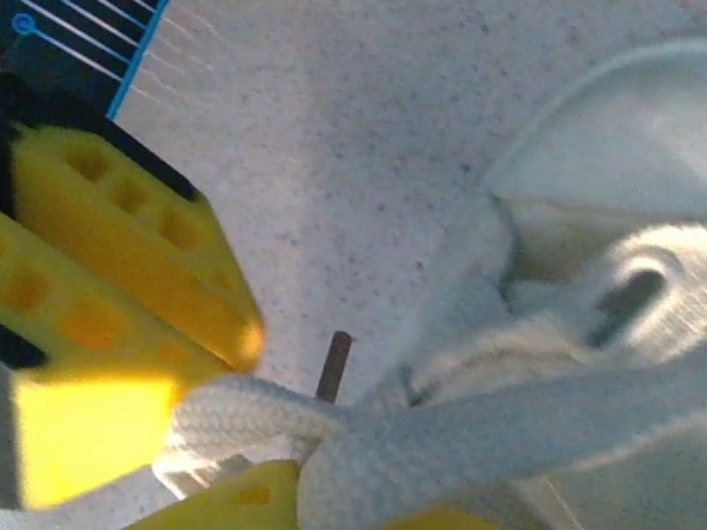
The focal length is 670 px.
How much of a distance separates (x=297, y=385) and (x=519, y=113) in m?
0.128

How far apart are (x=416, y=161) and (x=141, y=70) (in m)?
0.378

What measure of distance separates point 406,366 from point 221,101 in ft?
1.032

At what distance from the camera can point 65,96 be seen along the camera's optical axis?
0.468ft

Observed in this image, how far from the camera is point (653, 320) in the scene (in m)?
0.116

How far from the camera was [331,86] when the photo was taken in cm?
32.3

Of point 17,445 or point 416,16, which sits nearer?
point 17,445

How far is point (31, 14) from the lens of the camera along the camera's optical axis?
0.551 m

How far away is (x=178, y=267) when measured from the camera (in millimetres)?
128

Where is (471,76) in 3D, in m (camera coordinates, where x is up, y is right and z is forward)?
(0.071, 0.044, 0.254)

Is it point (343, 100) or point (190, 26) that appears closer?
point (343, 100)

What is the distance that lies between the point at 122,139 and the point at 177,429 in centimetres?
7.0

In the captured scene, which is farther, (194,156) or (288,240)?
(194,156)

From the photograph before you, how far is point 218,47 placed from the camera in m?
0.447

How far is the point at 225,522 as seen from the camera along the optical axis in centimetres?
7.3

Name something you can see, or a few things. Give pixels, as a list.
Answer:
- flat white lace (570, 423)

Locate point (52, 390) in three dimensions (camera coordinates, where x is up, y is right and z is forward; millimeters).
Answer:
(-19, -45, 97)

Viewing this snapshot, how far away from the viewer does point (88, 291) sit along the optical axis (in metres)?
0.109
